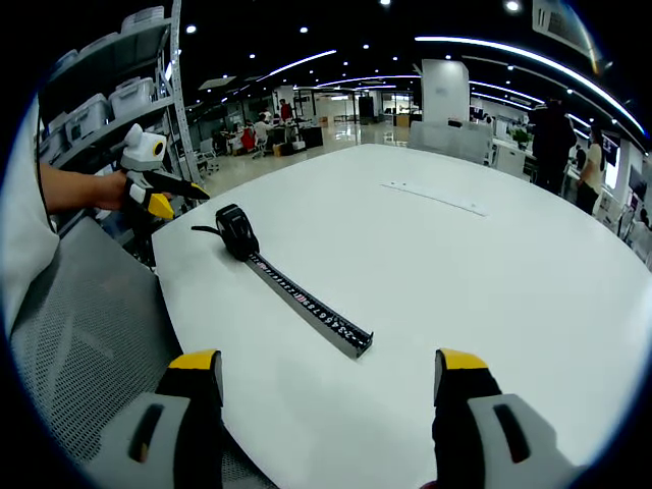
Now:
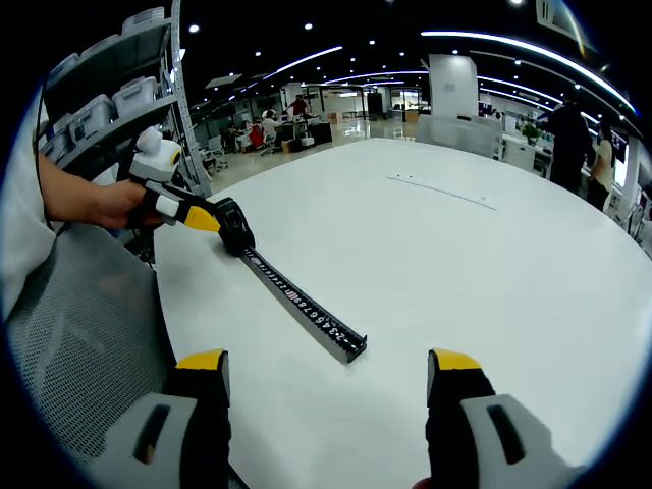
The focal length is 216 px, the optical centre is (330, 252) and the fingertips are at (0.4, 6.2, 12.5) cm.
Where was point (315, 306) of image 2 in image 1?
[323, 307]
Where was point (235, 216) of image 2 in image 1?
[242, 222]
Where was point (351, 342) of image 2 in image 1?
[359, 339]
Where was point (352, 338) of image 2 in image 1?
[360, 335]
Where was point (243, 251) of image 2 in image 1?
[249, 256]
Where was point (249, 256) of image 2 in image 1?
[254, 261]
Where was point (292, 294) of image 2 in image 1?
[301, 297]
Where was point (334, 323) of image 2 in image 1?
[342, 322]
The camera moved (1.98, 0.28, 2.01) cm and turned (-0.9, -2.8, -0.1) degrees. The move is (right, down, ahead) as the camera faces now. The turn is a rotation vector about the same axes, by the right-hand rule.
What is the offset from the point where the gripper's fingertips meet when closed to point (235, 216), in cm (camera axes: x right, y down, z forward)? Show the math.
Match in image 1: (242, 222)
Lens distortion: small
Corrected for the turn = (242, 222) rotated by (0.9, 2.8, 0.1) degrees = (254, 219)
Parallax in x = 254 - 235 = 19 px
Pixels from centre = 254 - 330 = -76 px
Depth = (focal length · move right - pixels from centre · move ahead) / parallax = (216 · 1.98 - (-76) · 2.01) / 19 = (427.68 - (-152.76)) / 19 = 580.44 / 19 = 30.5 cm
Right of the camera ≈ -14.5 cm
Down from the camera ≈ -5.6 cm
From the fingertips = (right, down, depth) - fingertips = (-14.5, -5.6, 30.5) - (0.4, 6.2, 12.5) = (-14.9, -11.8, 18.0) cm
Between the fingers? no
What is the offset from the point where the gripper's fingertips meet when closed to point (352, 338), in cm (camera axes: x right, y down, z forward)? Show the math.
Match in image 1: (360, 335)
Lens distortion: small
Corrected for the turn = (360, 335) rotated by (0.9, 2.8, 0.1) degrees = (370, 332)
Parallax in x = 370 - 352 = 18 px
Pixels from centre = 370 - 330 = 40 px
Depth = (focal length · move right - pixels from centre · move ahead) / parallax = (216 · 1.98 - 40 · 2.01) / 18 = (427.68 - 80.4) / 18 = 347.28 / 18 = 19.3 cm
Right of the camera ≈ 2.2 cm
Down from the camera ≈ 8.2 cm
From the fingertips = (right, down, depth) - fingertips = (2.2, 8.2, 19.3) - (0.4, 6.2, 12.5) = (1.8, 2.0, 6.8) cm
Between the fingers? no
